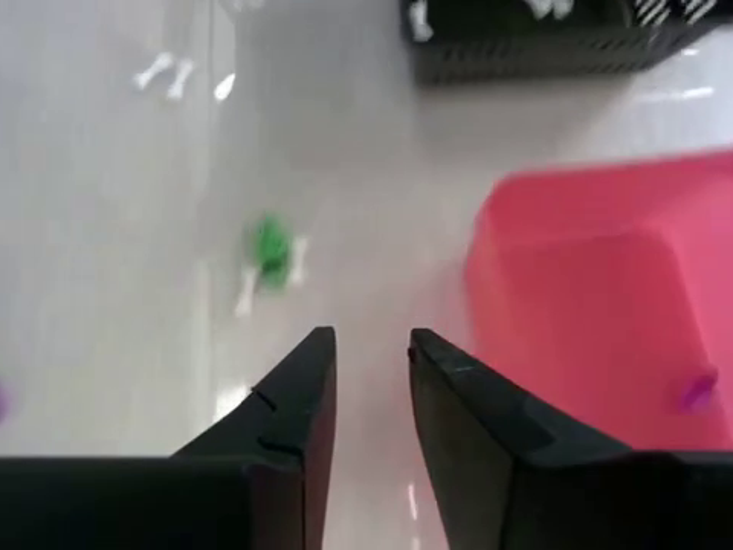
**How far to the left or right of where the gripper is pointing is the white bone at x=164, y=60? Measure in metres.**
Estimate: 0.108 m left.

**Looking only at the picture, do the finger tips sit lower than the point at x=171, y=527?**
No.

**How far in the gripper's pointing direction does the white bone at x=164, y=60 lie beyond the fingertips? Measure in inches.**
Roughly 8.1 in.

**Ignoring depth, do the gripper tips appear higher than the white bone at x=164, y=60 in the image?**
No.

